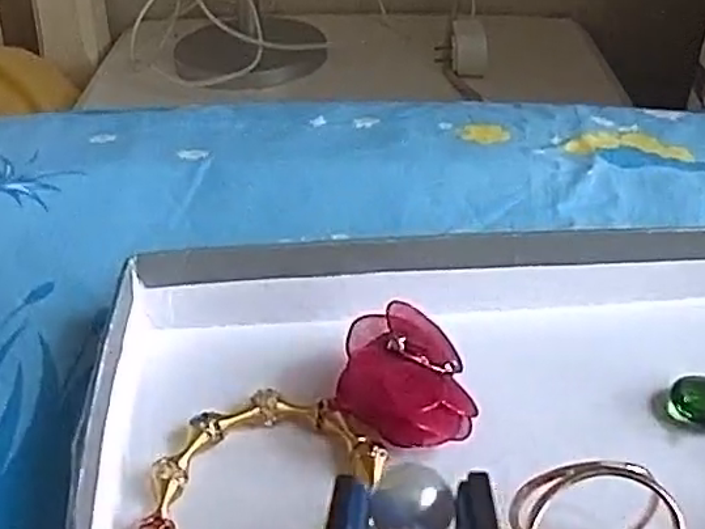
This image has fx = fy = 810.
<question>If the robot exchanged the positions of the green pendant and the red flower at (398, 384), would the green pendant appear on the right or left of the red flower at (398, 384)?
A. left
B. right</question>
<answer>A. left</answer>
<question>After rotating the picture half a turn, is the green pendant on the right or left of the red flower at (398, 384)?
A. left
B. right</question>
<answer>A. left</answer>
